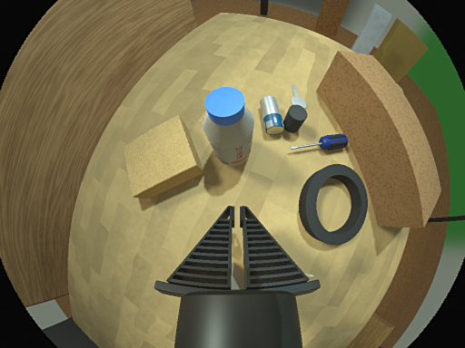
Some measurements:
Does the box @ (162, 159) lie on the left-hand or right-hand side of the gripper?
left
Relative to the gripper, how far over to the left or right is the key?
right: 10.0 centimetres
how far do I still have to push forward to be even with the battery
about 10.8 centimetres
